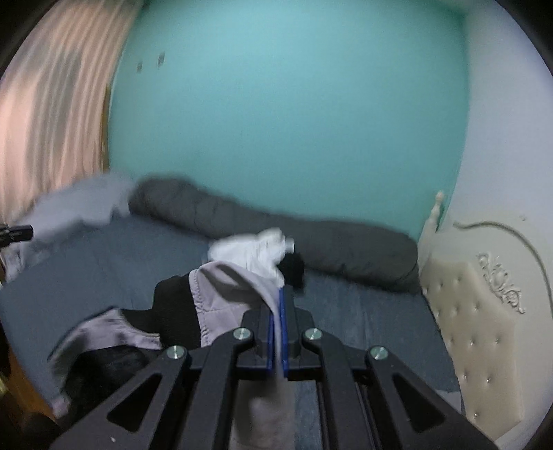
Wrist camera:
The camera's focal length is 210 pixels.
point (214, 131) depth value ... 123 centimeters
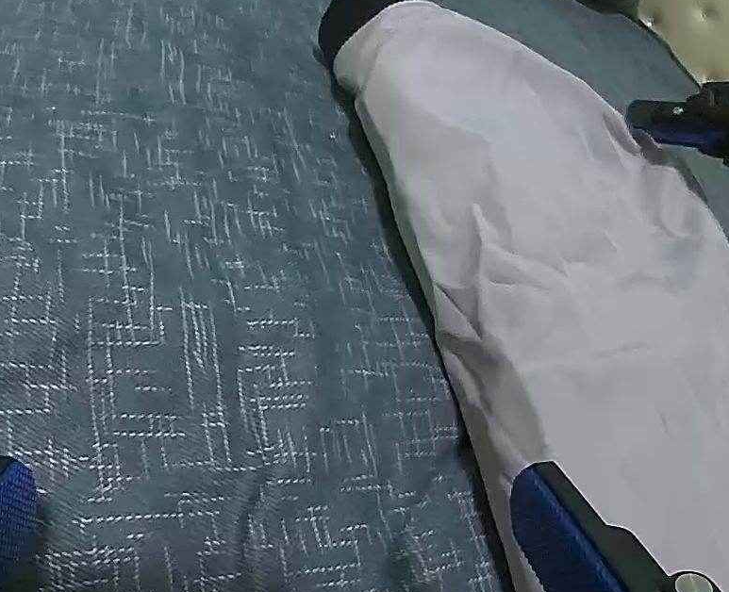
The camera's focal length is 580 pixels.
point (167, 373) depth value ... 16 centimeters
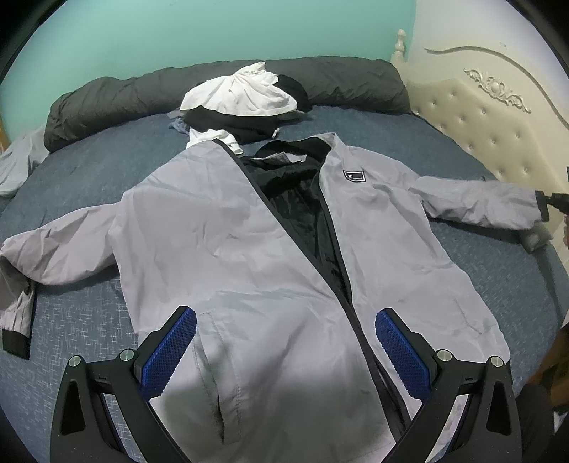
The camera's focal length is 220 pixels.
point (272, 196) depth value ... 35 centimeters
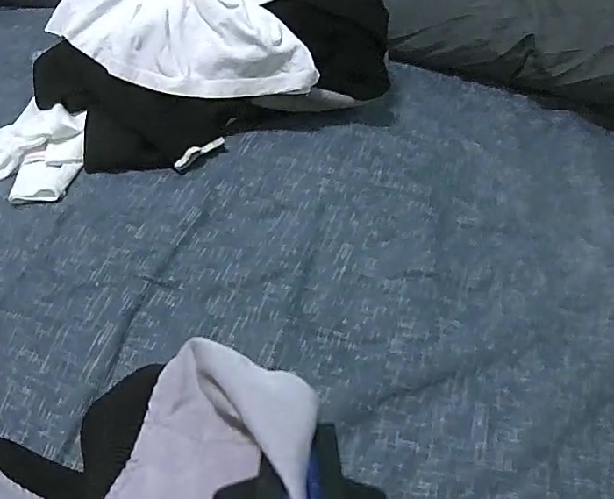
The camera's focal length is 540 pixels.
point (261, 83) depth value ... 54 centimeters
